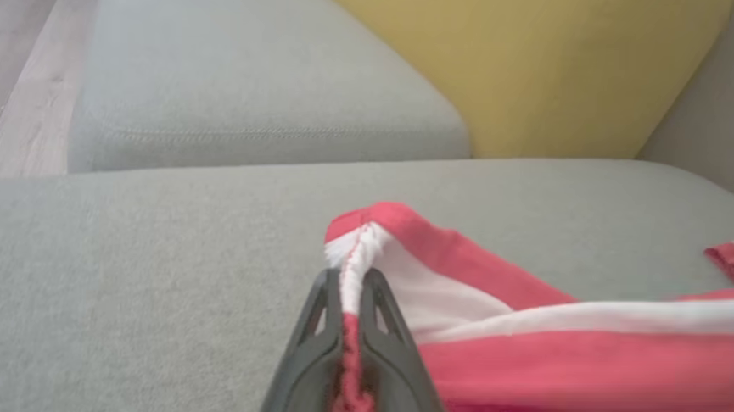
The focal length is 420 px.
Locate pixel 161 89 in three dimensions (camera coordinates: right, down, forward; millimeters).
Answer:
(-252, -144, 510)

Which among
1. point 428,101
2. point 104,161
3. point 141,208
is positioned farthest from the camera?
point 428,101

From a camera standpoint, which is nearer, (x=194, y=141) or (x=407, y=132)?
(x=194, y=141)

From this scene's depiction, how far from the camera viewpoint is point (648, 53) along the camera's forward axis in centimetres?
60.6

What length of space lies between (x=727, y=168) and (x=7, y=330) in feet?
2.989

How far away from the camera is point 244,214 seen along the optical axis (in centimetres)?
31.5

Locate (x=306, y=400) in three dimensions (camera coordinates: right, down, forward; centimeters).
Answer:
(-1.0, 3.2, 6.5)

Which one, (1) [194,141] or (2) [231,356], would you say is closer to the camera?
(2) [231,356]

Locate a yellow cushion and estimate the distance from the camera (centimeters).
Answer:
(518, 33), 63.7 centimeters

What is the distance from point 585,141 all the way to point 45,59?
5.141 ft

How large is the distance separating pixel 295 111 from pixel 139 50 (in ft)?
0.830

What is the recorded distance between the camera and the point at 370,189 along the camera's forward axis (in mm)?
379

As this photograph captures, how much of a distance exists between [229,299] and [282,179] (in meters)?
0.155

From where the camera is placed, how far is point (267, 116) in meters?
0.529

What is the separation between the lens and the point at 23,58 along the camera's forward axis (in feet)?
4.214

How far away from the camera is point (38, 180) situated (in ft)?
1.039

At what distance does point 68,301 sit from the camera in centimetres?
22.0

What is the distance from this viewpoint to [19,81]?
116.3 centimetres
